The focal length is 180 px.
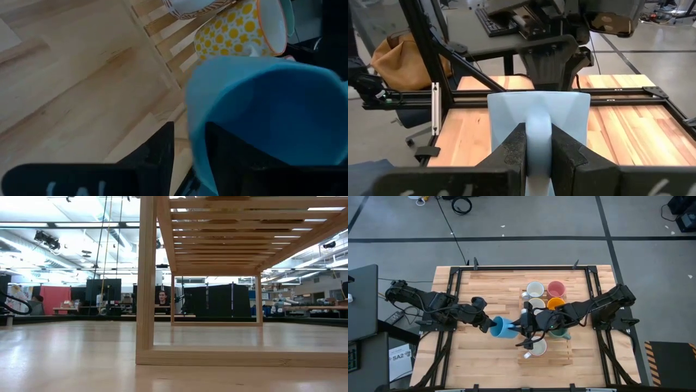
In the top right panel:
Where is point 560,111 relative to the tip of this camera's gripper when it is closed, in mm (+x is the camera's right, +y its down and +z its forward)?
(16, -10, 8)

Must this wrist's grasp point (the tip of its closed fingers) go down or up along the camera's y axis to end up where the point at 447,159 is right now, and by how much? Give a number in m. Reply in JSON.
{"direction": "down", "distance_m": 0.135}

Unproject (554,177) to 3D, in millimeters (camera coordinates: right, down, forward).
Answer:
(16, 37, 83)

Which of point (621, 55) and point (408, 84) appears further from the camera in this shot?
point (621, 55)

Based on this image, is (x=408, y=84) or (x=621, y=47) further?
(x=621, y=47)

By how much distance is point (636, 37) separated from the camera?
3131 mm

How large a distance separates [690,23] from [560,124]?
16.766ft

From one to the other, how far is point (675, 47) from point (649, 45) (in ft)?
1.298

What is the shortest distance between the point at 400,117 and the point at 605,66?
7.842 feet

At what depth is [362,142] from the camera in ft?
4.821

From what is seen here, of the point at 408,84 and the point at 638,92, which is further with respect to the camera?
the point at 408,84

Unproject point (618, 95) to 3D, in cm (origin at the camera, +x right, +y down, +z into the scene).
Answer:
(34.8, -1.1, 62.1)

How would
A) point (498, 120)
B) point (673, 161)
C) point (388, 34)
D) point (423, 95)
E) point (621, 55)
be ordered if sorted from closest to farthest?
point (498, 120) → point (673, 161) → point (423, 95) → point (388, 34) → point (621, 55)

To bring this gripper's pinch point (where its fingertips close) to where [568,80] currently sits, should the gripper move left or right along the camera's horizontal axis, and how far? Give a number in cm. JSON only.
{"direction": "right", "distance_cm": 4.8}

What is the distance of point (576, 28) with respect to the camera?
179 millimetres

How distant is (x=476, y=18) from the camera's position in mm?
1071

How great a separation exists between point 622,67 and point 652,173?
2753mm

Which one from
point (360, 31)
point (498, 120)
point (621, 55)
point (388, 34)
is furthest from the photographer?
point (621, 55)

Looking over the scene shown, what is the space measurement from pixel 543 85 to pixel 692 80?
9.470ft

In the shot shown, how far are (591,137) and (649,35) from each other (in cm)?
366.1

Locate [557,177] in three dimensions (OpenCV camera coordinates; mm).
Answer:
(16, 35, 79)

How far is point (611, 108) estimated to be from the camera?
58.7cm

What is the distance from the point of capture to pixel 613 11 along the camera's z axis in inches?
6.21

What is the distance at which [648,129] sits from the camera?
1.713 ft

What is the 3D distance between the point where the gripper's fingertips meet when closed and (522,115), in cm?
1.5

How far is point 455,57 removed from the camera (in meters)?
0.464

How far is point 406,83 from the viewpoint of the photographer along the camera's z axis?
1.036 m
